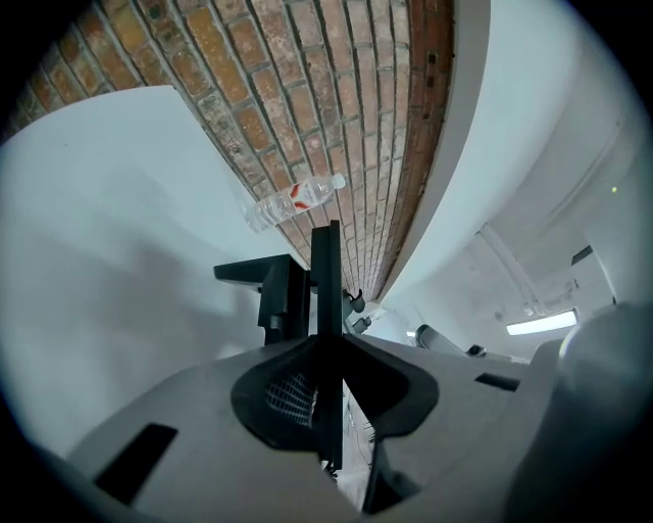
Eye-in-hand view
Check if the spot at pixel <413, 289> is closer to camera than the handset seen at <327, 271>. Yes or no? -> no
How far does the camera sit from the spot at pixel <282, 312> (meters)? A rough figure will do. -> 0.11 meters
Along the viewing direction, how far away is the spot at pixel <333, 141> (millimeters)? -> 363 millimeters
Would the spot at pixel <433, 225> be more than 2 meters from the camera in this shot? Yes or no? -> no
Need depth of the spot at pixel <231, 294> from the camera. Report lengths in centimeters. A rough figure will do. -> 17 centimeters
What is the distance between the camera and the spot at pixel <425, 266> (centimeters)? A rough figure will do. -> 140 centimeters
